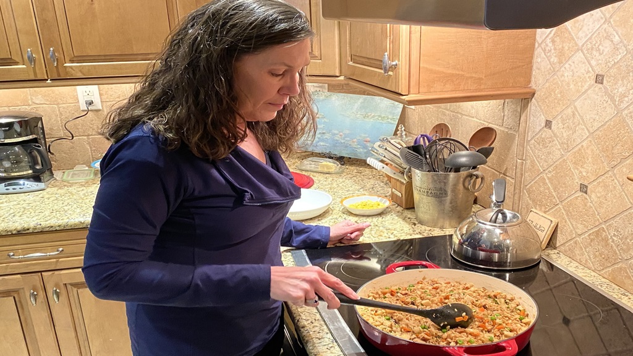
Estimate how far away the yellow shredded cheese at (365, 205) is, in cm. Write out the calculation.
Edges: (348, 205), (386, 205)
Physical size: about 12.8 cm
Size in pixels = 386 - 348 = 38 px
Focal length: about 500 px
Depth = focal length * physical size / size in pixels = 500 * 12.8 / 38 = 168.4 cm
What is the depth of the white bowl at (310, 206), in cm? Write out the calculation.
Edges: (292, 204), (330, 204)
Physical size: about 12.9 cm
Size in pixels = 330 - 292 = 38 px
Depth = focal length * physical size / size in pixels = 500 * 12.9 / 38 = 169.7 cm
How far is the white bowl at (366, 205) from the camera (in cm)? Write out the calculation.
Edges: (341, 204), (390, 204)
Physical size: about 16.5 cm
Size in pixels = 390 - 341 = 49 px
Depth = focal length * physical size / size in pixels = 500 * 16.5 / 49 = 168.4 cm
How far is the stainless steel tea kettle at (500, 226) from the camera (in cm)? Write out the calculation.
Edges: (450, 248), (541, 248)
Physical size: about 22.8 cm
Size in pixels = 541 - 450 = 91 px
Depth = focal length * physical size / size in pixels = 500 * 22.8 / 91 = 125.3 cm
